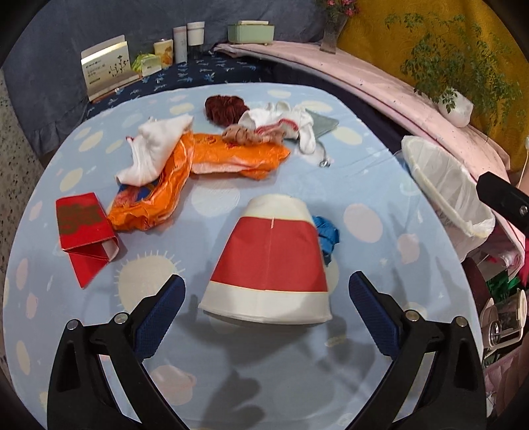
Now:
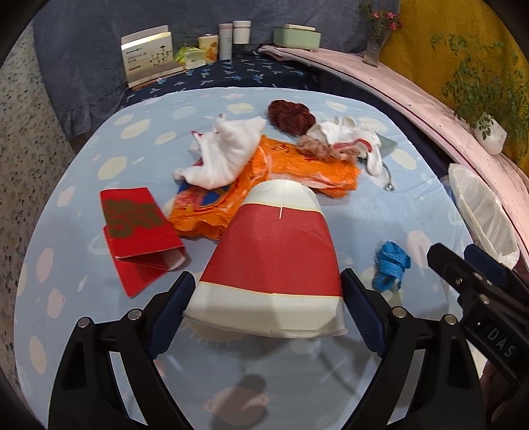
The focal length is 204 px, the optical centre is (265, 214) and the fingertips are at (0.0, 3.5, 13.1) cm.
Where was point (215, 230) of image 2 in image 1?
[142, 221]
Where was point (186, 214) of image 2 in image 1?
[121, 211]
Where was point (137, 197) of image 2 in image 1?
[85, 201]
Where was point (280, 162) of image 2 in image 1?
[201, 152]
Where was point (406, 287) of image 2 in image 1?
[344, 262]
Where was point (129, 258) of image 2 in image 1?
[72, 250]
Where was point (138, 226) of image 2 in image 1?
[81, 224]
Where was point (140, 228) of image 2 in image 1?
[82, 226]
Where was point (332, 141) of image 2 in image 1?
[260, 126]
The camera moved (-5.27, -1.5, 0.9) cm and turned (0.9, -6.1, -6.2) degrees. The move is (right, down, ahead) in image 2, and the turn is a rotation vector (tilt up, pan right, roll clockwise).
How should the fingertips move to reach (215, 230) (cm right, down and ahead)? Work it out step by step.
In image 1: (142, 221)
Lens distortion: too large to triangulate
Depth ≈ 16.0 cm
Right of the camera = (x - centre x) * depth / focal length = (215 - 265) * 16.0 / 204 = -3.9 cm
Down from the camera = (y - centre y) * depth / focal length = (230 - 214) * 16.0 / 204 = 1.3 cm
From the fingertips = (right, down, depth) - fingertips = (-3.9, 1.3, 16.0) - (0.0, 3.5, 13.1) = (-3.9, -2.2, 2.9) cm
Would closing now pinch that exact spot? no
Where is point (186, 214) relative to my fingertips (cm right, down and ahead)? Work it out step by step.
In image 1: (121, 211)
Lens distortion: too large to triangulate
Depth ≈ 16.8 cm
Right of the camera ≈ -6.9 cm
Down from the camera ≈ 0.0 cm
From the fingertips = (right, down, depth) - fingertips = (-6.9, 0.0, 16.8) - (0.0, 3.5, 13.1) = (-6.9, -3.5, 3.7) cm
Would closing now pinch that exact spot? no
